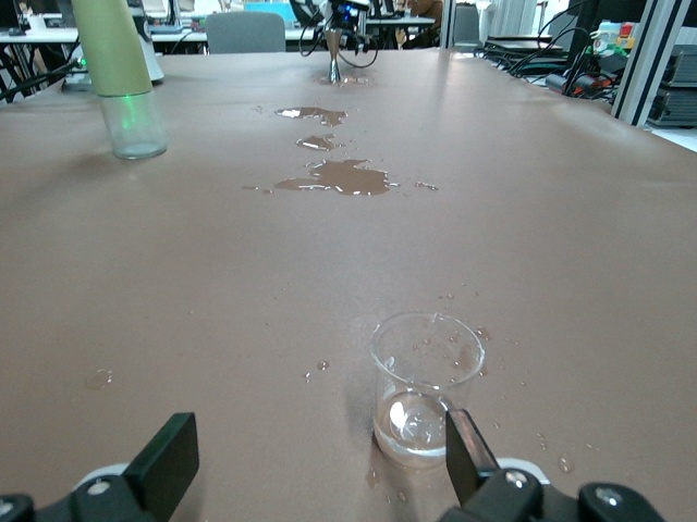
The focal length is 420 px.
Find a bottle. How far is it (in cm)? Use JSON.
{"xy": [117, 67], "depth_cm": 52.5}
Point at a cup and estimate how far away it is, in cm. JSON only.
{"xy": [427, 356], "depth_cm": 26.7}
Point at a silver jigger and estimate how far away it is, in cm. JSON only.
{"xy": [332, 35], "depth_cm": 113.5}
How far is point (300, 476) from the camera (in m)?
0.202
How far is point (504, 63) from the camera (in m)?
1.323
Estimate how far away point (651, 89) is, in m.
0.693
